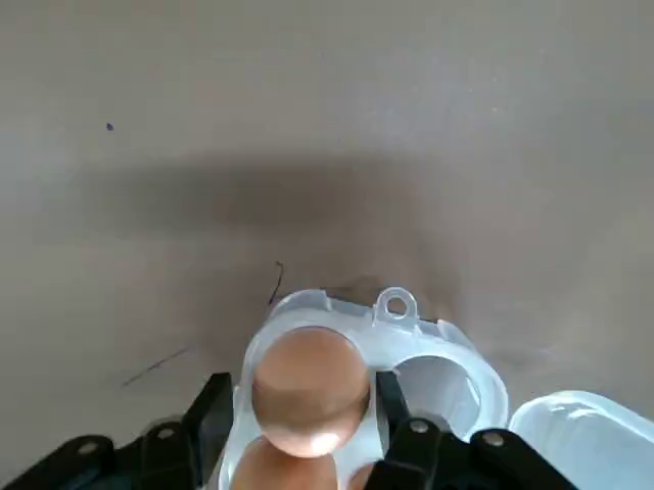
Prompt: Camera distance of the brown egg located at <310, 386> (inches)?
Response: 5.2

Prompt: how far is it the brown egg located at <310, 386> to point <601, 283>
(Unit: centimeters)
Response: 13.2

